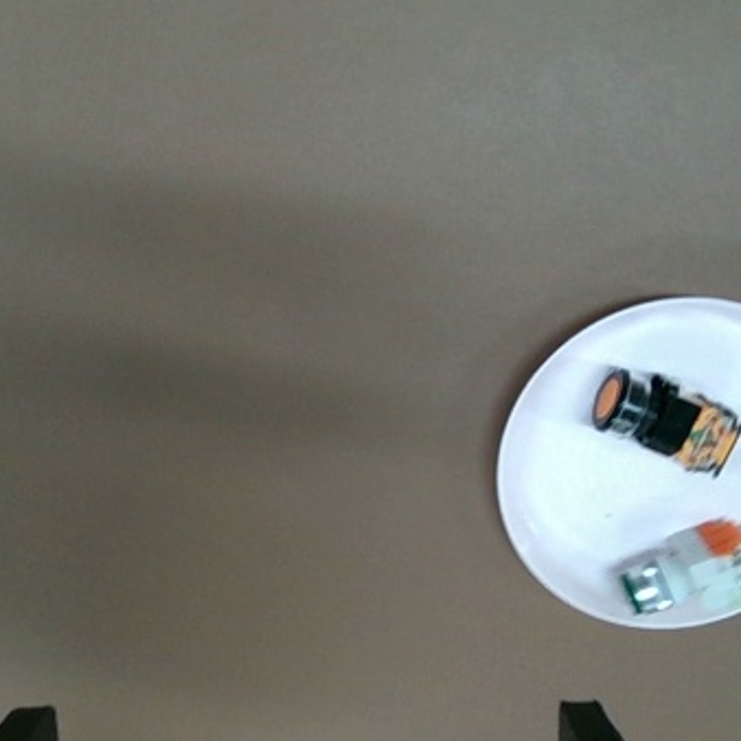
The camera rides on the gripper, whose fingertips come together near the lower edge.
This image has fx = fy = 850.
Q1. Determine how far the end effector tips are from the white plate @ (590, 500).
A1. around 0.332 m

